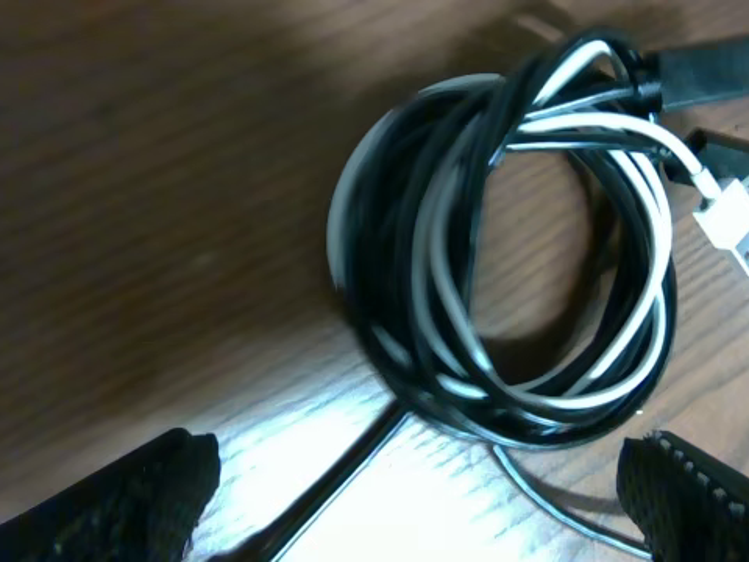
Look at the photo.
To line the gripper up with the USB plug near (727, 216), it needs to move 81 mm to the right.
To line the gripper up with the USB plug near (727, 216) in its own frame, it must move 30 mm up.
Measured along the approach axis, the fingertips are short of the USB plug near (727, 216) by 55 mm.
